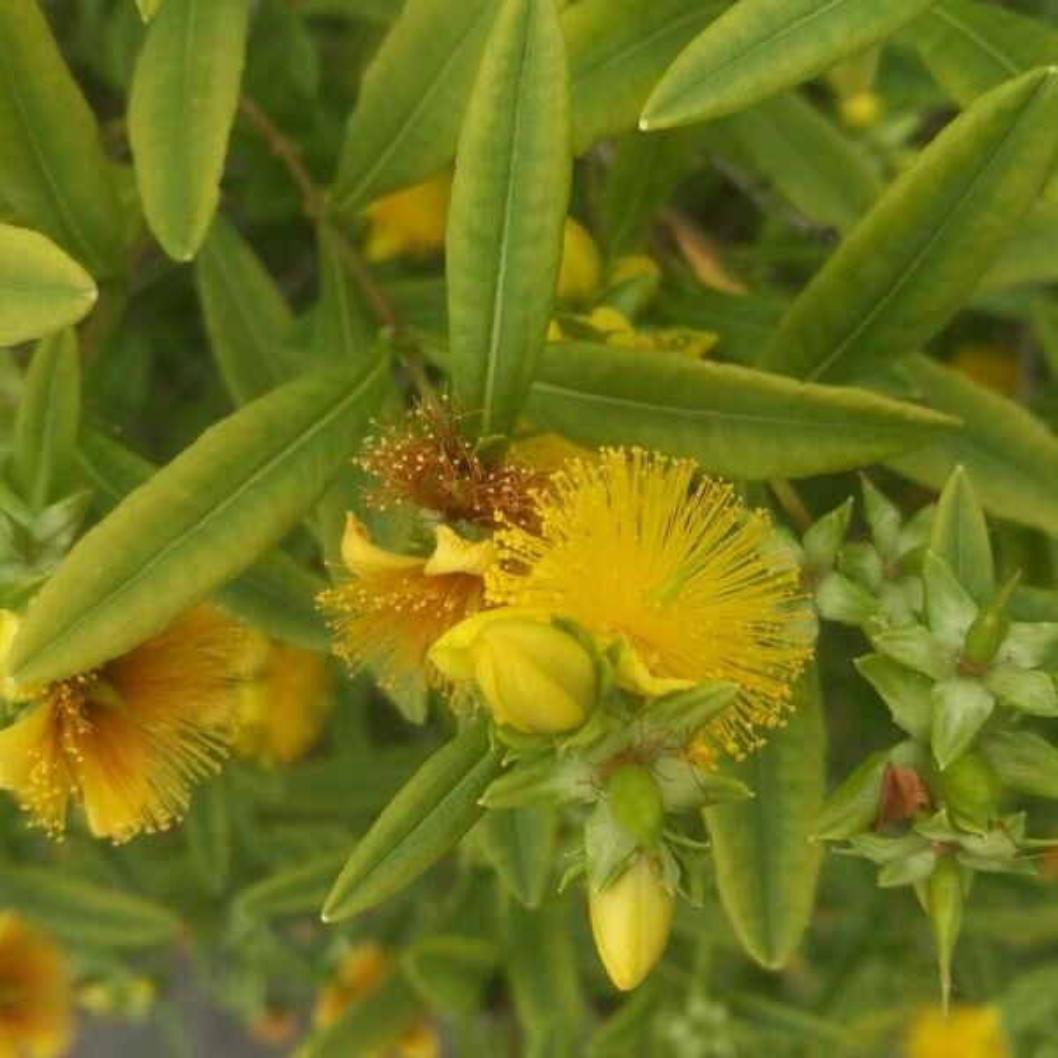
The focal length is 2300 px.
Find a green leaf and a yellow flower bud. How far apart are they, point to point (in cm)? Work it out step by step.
Green leaf: at (716, 413), depth: about 20.7 cm
Yellow flower bud: at (522, 669), depth: about 17.3 cm
Offset across the image: about 2.7 cm
Depth offset = 20.7 - 17.3 = 3.4 cm
Total distance = sqrt(offset across the image^2 + depth offset^2) = sqrt(2.7^2 + 3.4^2) = 4.3 cm
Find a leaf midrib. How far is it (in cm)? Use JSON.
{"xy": [207, 517], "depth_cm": 19.7}
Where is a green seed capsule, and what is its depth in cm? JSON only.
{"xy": [637, 803], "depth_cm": 18.1}
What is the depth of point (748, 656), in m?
0.196
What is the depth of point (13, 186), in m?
0.222
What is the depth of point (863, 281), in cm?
21.7
